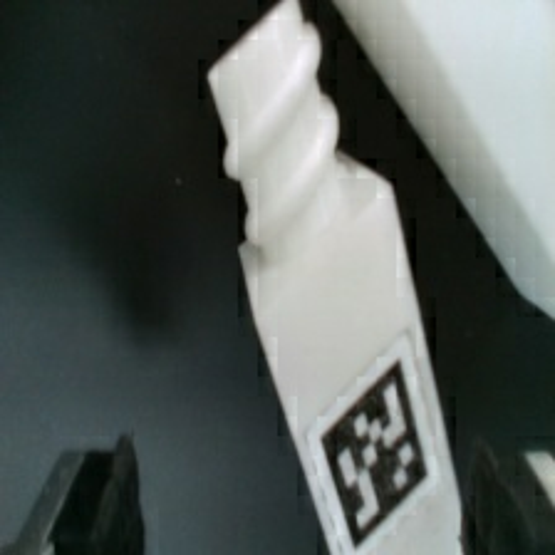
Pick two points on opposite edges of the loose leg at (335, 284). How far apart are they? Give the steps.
Physical size ≈ 3.4 cm
Opposite edges: (252, 303), (409, 269)
Size in pixels = √((409 - 252)² + (303 - 269)²) = 161 px
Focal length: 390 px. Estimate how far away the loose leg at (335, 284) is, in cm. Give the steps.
Depth = focal length · physical size / size in pixels = 390 · 3.4 / 161 = 8.2 cm
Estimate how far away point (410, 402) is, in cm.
8.9
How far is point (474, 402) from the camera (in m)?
0.13
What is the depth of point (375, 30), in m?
0.09
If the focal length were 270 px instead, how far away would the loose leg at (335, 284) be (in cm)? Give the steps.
Depth = focal length · physical size / size in pixels = 270 · 3.4 / 161 = 5.7 cm
